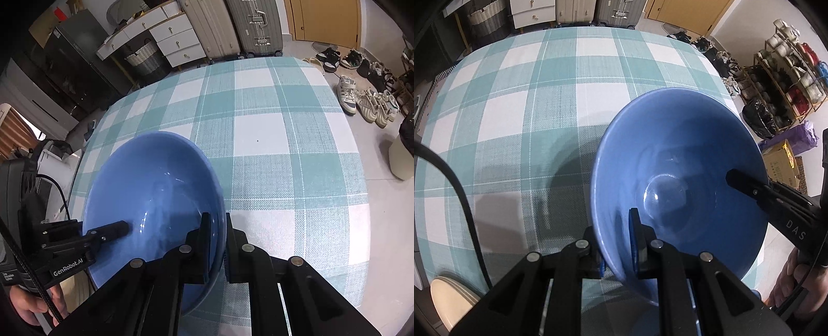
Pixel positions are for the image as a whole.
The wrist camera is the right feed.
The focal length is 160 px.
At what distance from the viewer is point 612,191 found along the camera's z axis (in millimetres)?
112

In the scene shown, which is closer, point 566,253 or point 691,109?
point 566,253

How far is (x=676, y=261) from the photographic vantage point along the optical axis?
0.062 meters

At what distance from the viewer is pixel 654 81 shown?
23.5cm

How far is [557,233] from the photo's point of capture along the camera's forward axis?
14.9cm

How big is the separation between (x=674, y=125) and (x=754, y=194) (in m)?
0.105

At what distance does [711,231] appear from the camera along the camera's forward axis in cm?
15.3

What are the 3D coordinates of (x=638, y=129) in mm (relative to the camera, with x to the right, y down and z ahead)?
(14, -31, 125)

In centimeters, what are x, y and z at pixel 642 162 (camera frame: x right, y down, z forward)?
(2.1, -0.5, 15.3)

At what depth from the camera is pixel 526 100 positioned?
0.591ft

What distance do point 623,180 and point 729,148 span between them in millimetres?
117

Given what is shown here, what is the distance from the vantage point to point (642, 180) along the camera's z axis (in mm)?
162

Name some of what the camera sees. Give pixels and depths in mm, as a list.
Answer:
- blue bowl (673, 143): 158 mm
- checked tablecloth (521, 107): 176 mm

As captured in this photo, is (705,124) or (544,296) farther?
(705,124)

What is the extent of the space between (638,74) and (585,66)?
0.291 ft

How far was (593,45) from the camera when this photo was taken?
236 mm

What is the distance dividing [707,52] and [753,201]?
5.401 feet

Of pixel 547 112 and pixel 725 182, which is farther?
pixel 547 112
